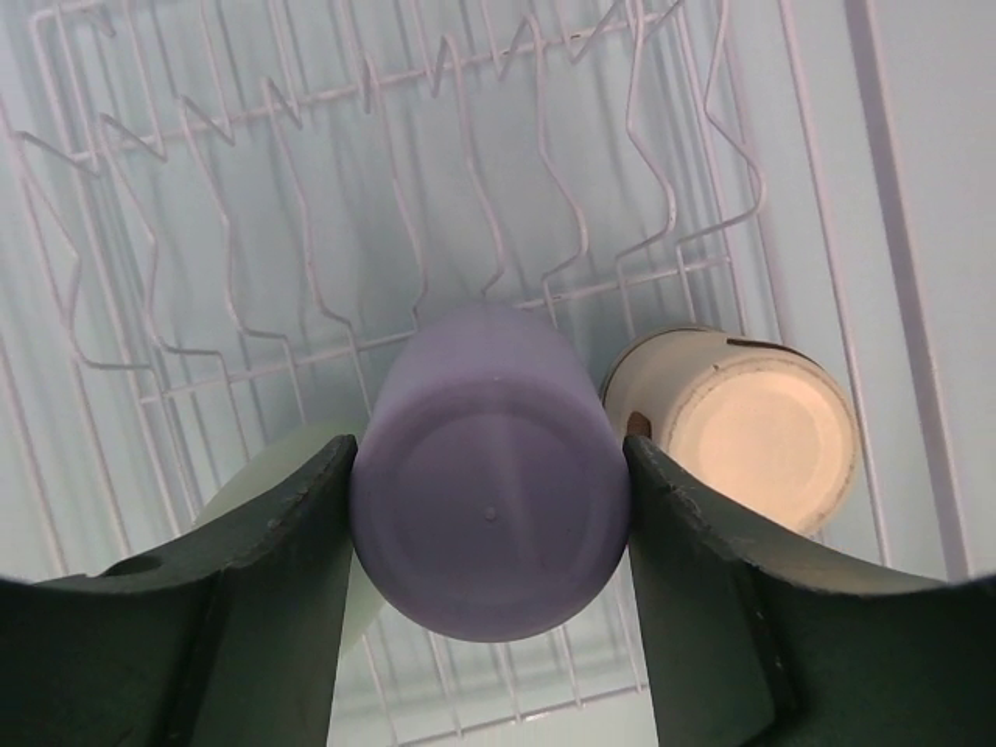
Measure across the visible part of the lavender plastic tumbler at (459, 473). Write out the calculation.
Real size ≈ 5.7 cm
Opposite edges: (354, 473), (626, 473)
Size in the image = 626 - 354 = 272 px
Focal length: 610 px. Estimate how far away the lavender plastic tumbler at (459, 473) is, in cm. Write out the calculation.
Distance from the camera = focal length × real size / size in the image = 610 × 5.7 / 272 = 12.8 cm
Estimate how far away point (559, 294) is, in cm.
28.7
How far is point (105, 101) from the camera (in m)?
0.28
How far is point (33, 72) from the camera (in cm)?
28.1
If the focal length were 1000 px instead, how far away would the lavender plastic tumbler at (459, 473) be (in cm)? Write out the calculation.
Distance from the camera = focal length × real size / size in the image = 1000 × 5.7 / 272 = 21.0 cm
